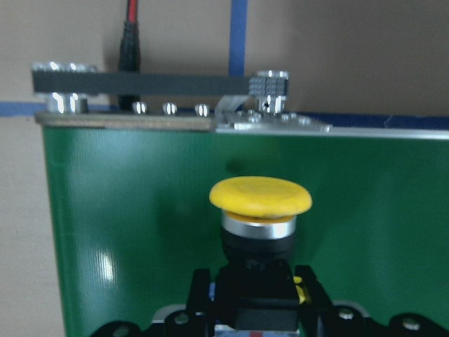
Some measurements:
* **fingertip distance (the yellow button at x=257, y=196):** 5.3 centimetres.
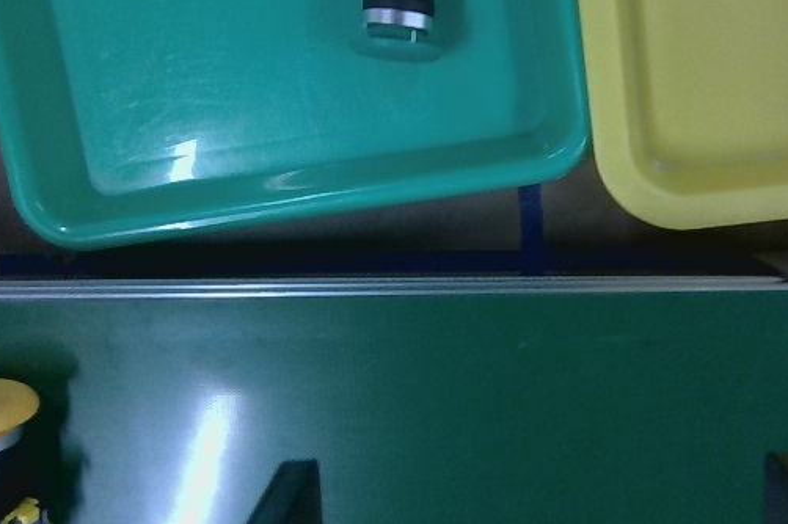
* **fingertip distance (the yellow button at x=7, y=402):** 21.0 centimetres.
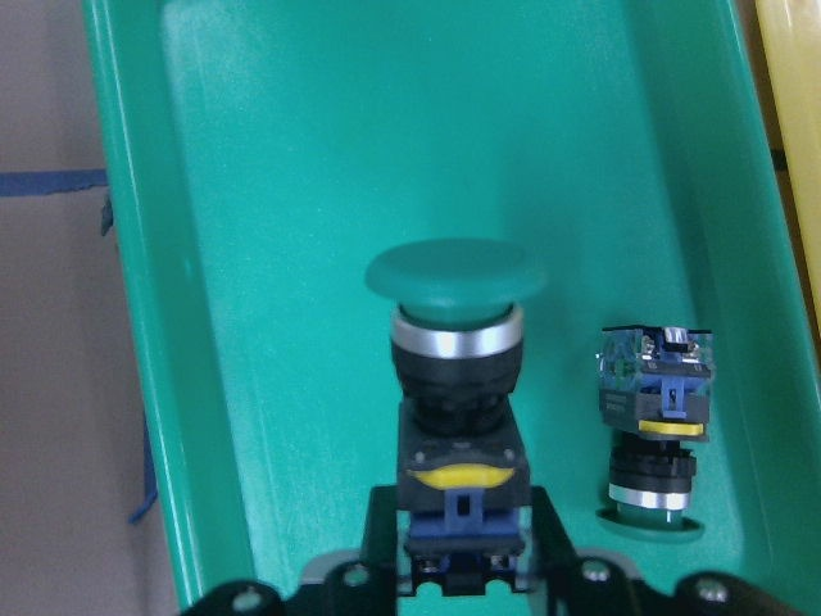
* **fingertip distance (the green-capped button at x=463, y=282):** 7.5 centimetres.
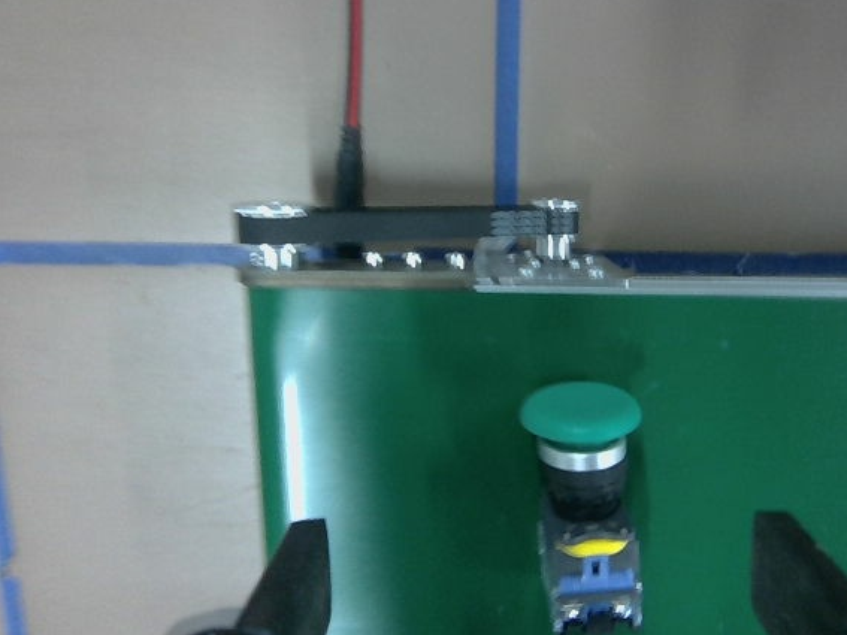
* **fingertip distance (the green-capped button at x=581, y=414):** 8.6 centimetres.
